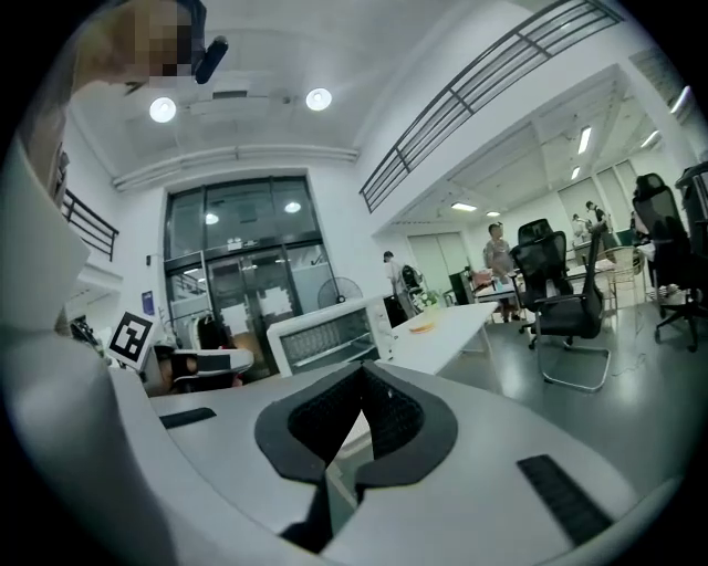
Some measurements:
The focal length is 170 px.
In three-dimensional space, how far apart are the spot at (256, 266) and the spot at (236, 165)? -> 247.9 centimetres
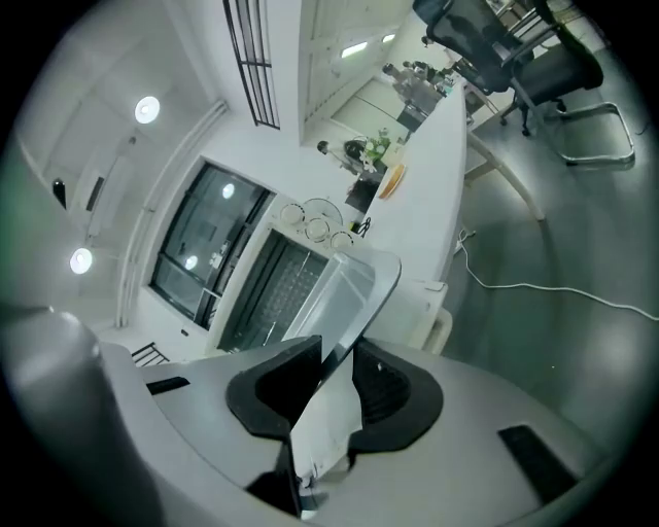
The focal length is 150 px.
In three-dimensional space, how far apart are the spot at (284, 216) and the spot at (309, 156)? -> 346.5 centimetres
